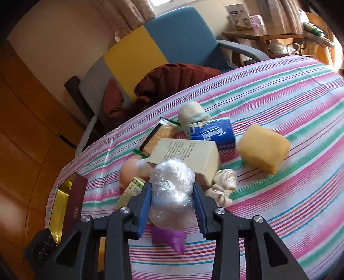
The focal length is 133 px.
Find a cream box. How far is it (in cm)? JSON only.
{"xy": [189, 157], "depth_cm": 17.5}
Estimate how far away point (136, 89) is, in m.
0.551
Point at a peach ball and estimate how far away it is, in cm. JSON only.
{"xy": [128, 170], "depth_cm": 24.6}
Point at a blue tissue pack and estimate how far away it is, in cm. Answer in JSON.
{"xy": [212, 133], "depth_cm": 20.7}
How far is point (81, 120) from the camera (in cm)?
133.6
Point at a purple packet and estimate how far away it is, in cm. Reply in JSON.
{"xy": [169, 236], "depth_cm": 13.9}
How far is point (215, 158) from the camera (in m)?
0.177
